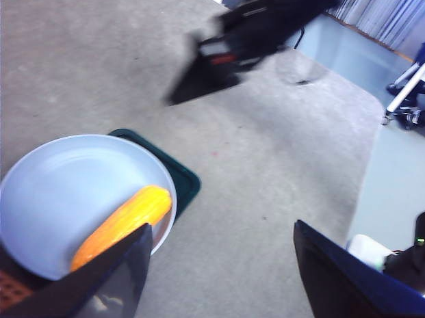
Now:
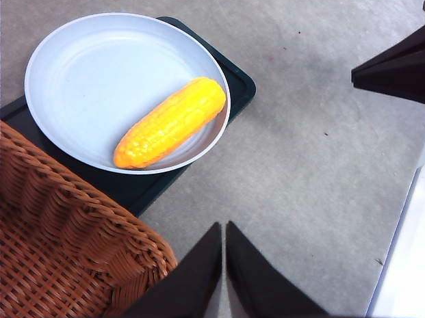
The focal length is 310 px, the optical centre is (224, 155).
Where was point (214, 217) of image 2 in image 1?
[163, 311]
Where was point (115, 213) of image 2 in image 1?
out of view
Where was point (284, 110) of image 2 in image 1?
[227, 200]
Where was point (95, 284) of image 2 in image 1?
out of view
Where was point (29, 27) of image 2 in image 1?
[0, 151]
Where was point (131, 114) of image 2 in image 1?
[89, 222]
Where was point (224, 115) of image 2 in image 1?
[170, 215]
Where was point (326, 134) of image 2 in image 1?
[264, 218]
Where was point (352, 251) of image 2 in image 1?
out of view
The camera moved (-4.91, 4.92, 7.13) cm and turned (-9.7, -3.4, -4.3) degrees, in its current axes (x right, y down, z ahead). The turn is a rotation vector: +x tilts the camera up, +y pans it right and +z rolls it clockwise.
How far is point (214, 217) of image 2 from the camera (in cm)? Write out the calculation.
In image 1: (163, 311)
Lens distortion: small
With the camera's turn undone = (163, 311) rotated by (9.7, 3.4, 4.3) degrees = (176, 245)
Shift in x = 176 - 214 = -38 px
Pixels from centre = 176 - 224 = -48 px
Depth = (focal length · move right - pixels from centre · move ahead) / shift = (310 · (-4.91) - (-48) · 7.13) / (-38) = (-1522.1 - (-342.24)) / (-38) = -1179.86 / (-38) = 31.0 cm
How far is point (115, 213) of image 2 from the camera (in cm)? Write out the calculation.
In image 1: out of view, so can't triangulate
Estimated depth ≈ 22.7 cm
